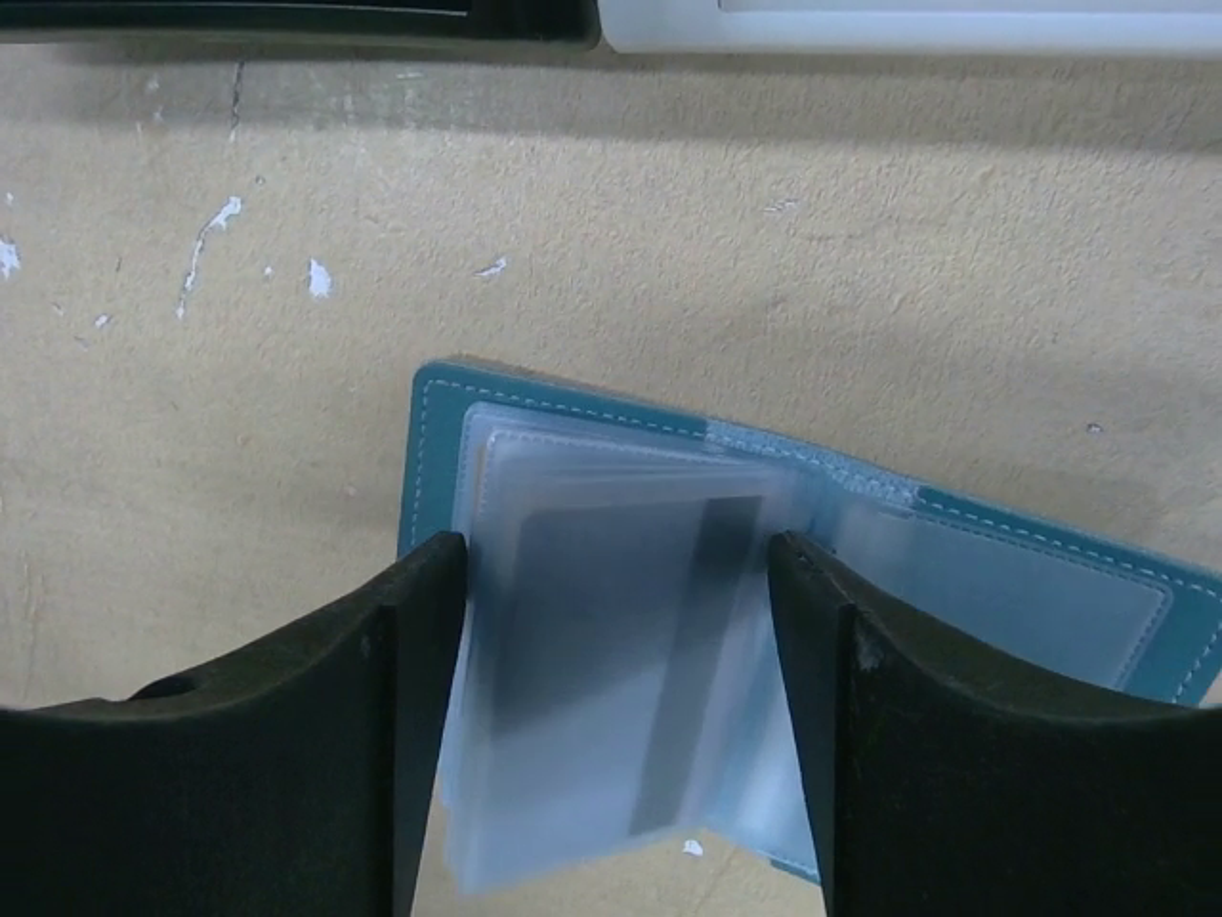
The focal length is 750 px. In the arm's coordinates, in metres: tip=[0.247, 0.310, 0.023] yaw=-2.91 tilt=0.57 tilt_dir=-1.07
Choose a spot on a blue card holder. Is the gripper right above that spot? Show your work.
Blue card holder: at (1114, 616)
Going straight down, the gripper lands at: (617, 548)
Offset right in the picture ≈ 0.096 m
Offset up in the picture ≈ -0.010 m
Picture right, in the arm's axes = (cos(yaw), sin(yaw)) = (cos(-2.91), sin(-2.91)) = (-0.973, -0.230)
Picture up, in the arm's axes = (-sin(yaw), cos(yaw)) = (0.230, -0.973)
Move = offset right × picture right + offset up × picture up = 0.096 × (-0.973, -0.230) + (-0.010) × (0.230, -0.973) = (-0.096, -0.012) m
Target = tip + move = (0.247, 0.310) + (-0.096, -0.012) = (0.151, 0.298) m
Length of the move = √((-0.096)² + (-0.012)²) = 0.097 m
Lined up (within 0.02 m)? 0.097 ≥ 0.02, so no
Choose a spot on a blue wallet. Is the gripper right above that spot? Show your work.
Blue wallet: at (617, 721)
Going straight down, the gripper lands at: (617, 548)
Offset right in the picture ≈ 0.001 m
Offset up in the picture ≈ -0.036 m
Picture right, in the arm's axes = (cos(yaw), sin(yaw)) = (cos(-2.91), sin(-2.91)) = (-0.973, -0.230)
Picture up, in the arm's axes = (-sin(yaw), cos(yaw)) = (0.230, -0.973)
Move = offset right × picture right + offset up × picture up = 0.001 × (-0.973, -0.230) + (-0.036) × (0.230, -0.973) = (-0.009, 0.035) m
Target = tip + move = (0.247, 0.310) + (-0.009, 0.035) = (0.238, 0.345) m
Length of the move = √((-0.009)² + 0.035²) = 0.036 m
Lined up (within 0.02 m)? 0.036 ≥ 0.02, so no
